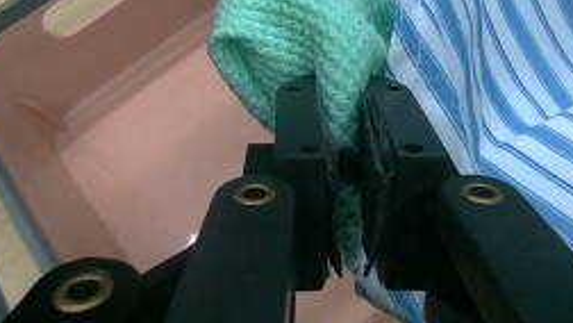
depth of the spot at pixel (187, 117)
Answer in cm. I'd say 32 centimetres.
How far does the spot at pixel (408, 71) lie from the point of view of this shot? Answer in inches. About 4 inches.
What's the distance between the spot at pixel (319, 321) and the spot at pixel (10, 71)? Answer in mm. About 218 millimetres apart.
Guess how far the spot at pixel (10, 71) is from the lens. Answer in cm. I'd estimate 28 centimetres.
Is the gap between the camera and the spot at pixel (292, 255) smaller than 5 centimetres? No
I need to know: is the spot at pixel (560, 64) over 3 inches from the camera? Yes
